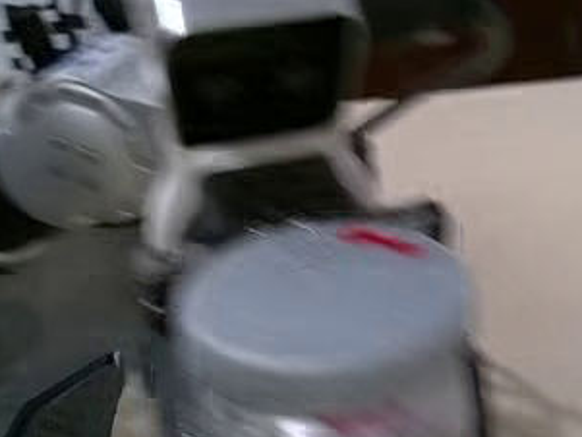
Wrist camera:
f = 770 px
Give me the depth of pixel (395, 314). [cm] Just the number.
11.4
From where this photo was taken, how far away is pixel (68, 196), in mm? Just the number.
282
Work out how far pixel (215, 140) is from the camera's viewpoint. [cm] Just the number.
17.9
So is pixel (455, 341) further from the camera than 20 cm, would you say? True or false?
False.
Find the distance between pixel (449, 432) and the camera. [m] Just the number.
0.114
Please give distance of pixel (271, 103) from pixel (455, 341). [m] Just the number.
0.079
